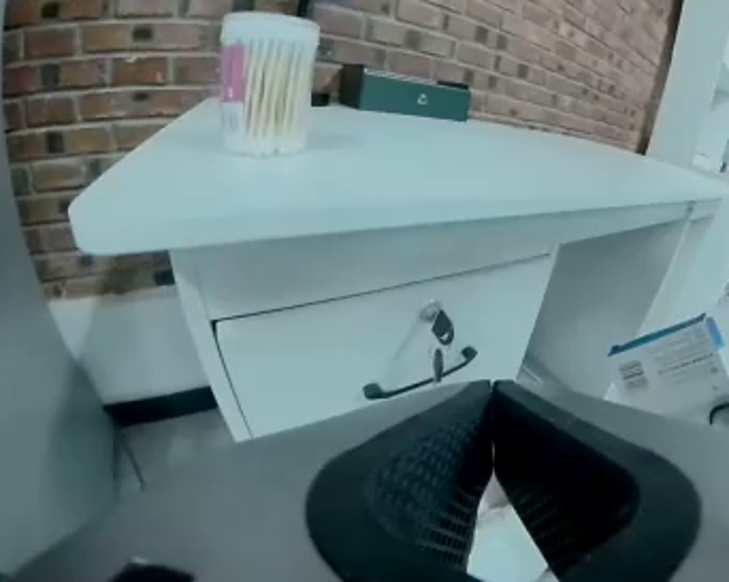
What's the depth to the box near (674,363)? Don't use digits. -> Sixteen centimetres.
the surface at (512,69) further from lens than the surface at (670,135)
(Y/N) -> N.
Looking at this photo, what's the depth of the surface at (508,316)? Don't use digits. -> Thirty-four centimetres.
Range to the surface at (448,212)? Don't use digits. -> Sixteen centimetres.
Is the surface at (297,52) at less than 10 centimetres from the camera? (Y/N) -> N.
